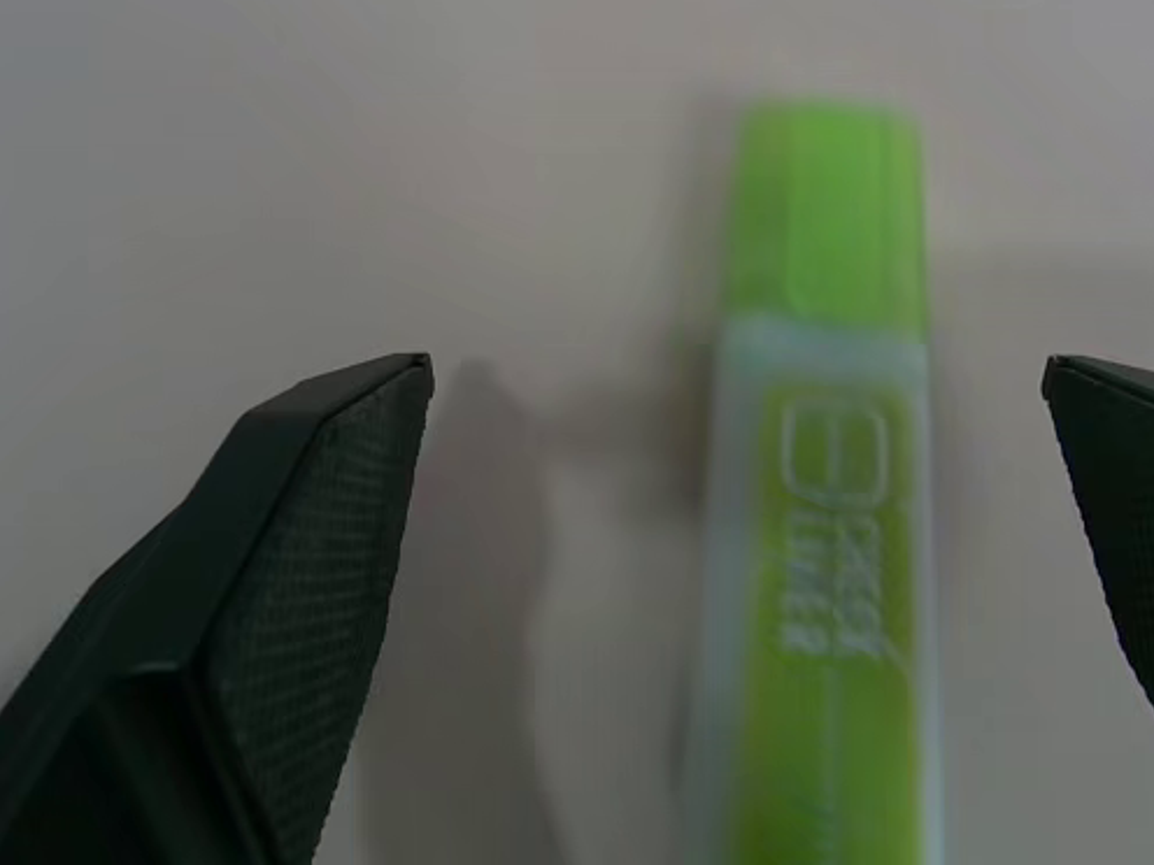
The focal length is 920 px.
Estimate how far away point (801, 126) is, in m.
0.118
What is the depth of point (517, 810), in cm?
9.2
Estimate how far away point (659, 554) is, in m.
0.107
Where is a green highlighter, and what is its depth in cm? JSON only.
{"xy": [822, 517], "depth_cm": 9.4}
